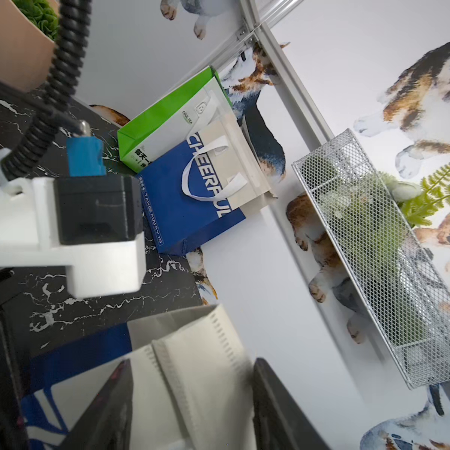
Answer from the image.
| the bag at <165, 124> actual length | 11 in |
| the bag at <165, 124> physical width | 4 in |
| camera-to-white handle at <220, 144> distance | 21 in |
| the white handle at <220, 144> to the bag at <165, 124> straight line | 5 in |
